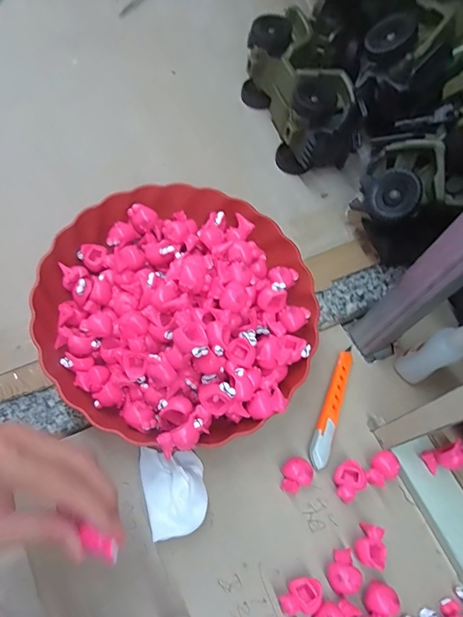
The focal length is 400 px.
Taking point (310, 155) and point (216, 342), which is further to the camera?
point (310, 155)

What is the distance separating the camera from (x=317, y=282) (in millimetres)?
452

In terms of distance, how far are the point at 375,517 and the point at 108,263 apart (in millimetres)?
331

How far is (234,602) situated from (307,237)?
1.195 feet

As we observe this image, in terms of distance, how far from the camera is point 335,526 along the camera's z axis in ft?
1.102

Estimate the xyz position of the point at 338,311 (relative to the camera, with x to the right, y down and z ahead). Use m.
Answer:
(0.109, 0.007, 0.442)

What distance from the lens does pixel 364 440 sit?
378 mm

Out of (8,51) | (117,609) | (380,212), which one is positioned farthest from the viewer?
(8,51)

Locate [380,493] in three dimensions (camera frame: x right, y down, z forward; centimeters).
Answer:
(13.1, 16.5, 35.1)

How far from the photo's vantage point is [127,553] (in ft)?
0.982

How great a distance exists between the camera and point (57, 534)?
19.6 centimetres

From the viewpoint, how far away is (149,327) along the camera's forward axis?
339 millimetres

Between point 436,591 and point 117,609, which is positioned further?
point 436,591

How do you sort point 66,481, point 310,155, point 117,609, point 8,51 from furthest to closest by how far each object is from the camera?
point 8,51 → point 310,155 → point 117,609 → point 66,481

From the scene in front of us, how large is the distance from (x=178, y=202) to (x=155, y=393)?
196 mm

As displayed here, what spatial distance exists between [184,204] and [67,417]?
235 millimetres

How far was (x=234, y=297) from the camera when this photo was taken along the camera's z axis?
0.338 meters

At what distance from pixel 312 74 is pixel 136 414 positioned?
0.394m

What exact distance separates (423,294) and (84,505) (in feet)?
0.949

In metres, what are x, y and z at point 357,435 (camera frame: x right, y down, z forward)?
(0.116, 0.122, 0.380)

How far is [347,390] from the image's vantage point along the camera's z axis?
1.326ft

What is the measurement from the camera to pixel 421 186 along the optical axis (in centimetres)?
41.4
